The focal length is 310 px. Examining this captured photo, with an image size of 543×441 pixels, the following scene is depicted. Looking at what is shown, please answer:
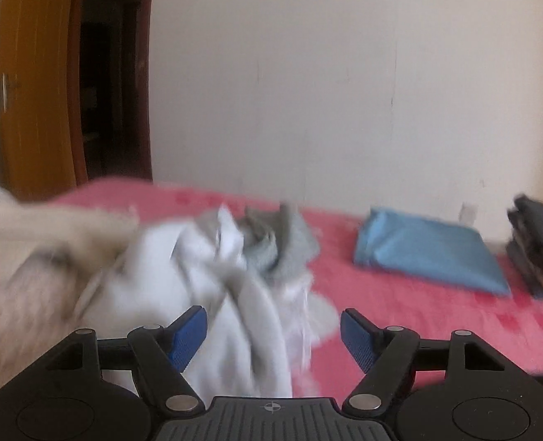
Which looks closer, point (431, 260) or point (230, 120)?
point (431, 260)

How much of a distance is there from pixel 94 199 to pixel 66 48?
1575mm

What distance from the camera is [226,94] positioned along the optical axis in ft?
4.391

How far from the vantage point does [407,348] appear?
8.2 centimetres

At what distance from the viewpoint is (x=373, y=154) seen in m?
1.261

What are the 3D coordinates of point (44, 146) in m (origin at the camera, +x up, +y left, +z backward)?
(0.487, 1.407, -1.486)

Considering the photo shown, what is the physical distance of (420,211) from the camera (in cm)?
129.0

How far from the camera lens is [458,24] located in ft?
3.018

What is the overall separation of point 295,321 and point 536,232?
48.2cm

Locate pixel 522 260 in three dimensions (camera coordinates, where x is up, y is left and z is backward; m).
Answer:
(-0.069, -0.493, -0.450)

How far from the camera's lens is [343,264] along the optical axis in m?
0.484

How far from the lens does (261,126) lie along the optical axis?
1355mm

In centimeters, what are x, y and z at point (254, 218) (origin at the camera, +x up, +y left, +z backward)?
(0.4, 2.8, -52.1)

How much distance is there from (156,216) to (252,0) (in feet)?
3.652

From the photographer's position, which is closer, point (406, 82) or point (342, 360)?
point (342, 360)

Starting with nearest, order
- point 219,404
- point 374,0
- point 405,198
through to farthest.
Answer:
1. point 219,404
2. point 374,0
3. point 405,198

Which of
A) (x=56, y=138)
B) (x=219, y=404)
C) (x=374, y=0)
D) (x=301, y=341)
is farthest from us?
(x=56, y=138)

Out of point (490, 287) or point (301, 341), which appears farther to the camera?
point (490, 287)

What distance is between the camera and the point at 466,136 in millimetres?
1100

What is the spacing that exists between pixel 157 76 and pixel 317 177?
3.198ft

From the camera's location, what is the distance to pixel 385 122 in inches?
46.93

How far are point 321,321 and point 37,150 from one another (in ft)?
6.314

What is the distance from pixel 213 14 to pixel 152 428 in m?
1.550
